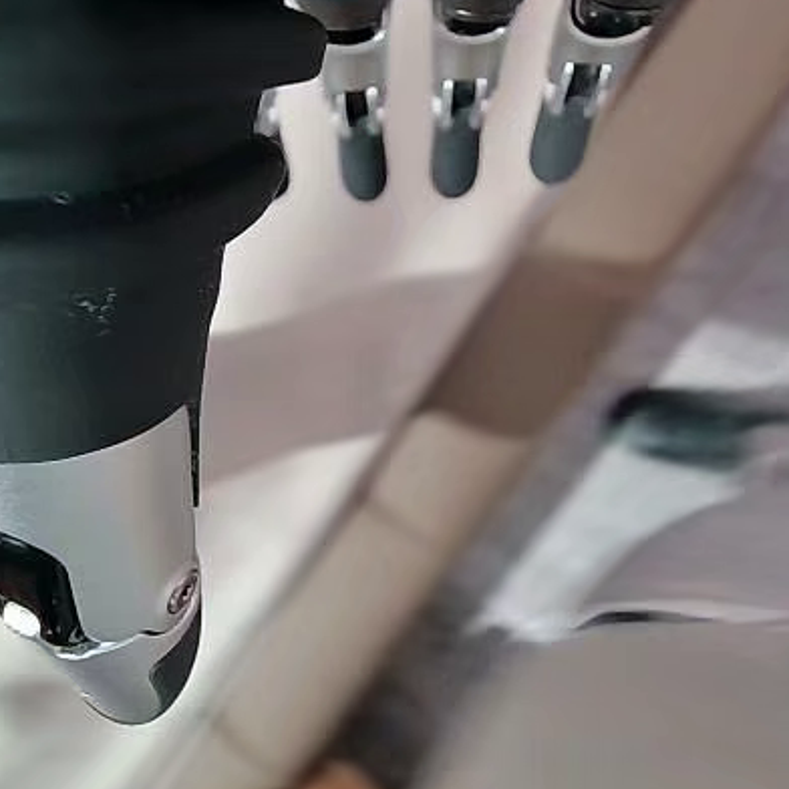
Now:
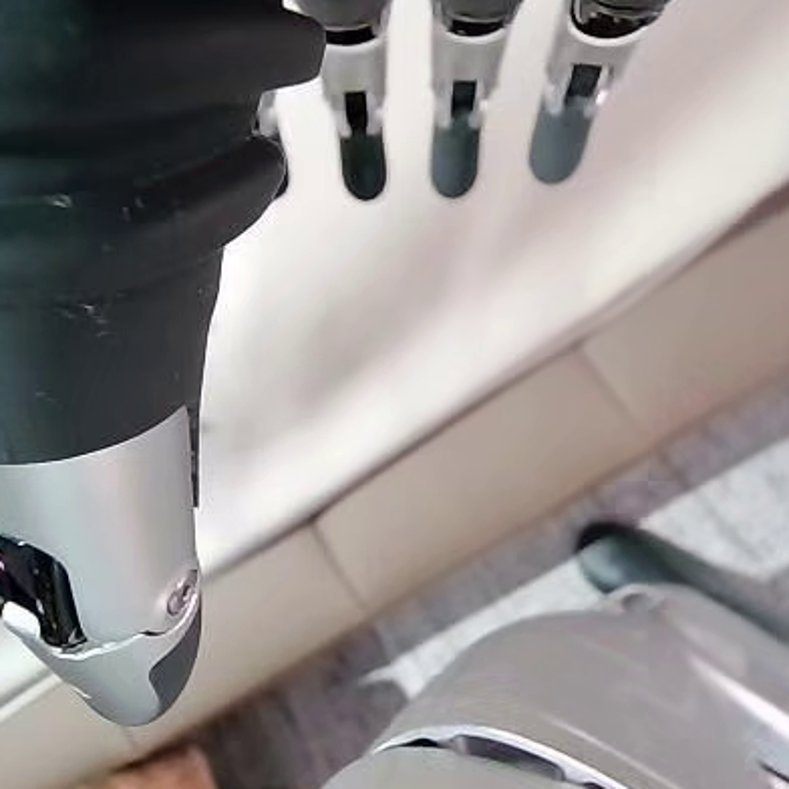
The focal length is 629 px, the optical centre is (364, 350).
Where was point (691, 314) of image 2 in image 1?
[626, 165]
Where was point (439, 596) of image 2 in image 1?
[503, 528]
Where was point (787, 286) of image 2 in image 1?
[701, 105]
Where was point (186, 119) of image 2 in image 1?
on the gripper
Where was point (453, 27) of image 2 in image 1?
on the gripper
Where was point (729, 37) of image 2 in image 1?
out of view
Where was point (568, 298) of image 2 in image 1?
[511, 192]
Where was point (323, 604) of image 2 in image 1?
[401, 570]
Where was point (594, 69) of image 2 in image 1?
on the gripper
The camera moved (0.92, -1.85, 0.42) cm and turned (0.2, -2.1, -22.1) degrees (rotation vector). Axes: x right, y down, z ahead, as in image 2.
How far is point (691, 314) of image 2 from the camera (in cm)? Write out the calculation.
In image 1: (626, 165)
Lens distortion: small
Without the rotation = (626, 165) rotated by (-0.2, 2.1, 22.1) degrees = (704, 283)
Shift in y = 283 - 314 = -31 px
Pixels from centre = 283 - 350 = -67 px
Depth = (focal length × move down - pixels from centre × move ahead) / shift = (629 × (-1.85) - (-67) × 0.42) / (-31) = (-1163.65 - (-28.14)) / (-31) = -1135.51 / (-31) = 36.6 cm
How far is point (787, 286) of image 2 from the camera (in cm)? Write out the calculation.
In image 1: (701, 105)
Lens distortion: small
Without the rotation = (701, 105) rotated by (-0.2, 2.1, 22.1) degrees = (800, 254)
Shift in y = 254 - 286 = -32 px
Pixels from centre = 254 - 350 = -96 px
Depth = (focal length × move down - pixels from centre × move ahead) / shift = (629 × (-1.85) - (-96) × 0.42) / (-32) = (-1163.65 - (-40.32)) / (-32) = -1123.33 / (-32) = 35.1 cm
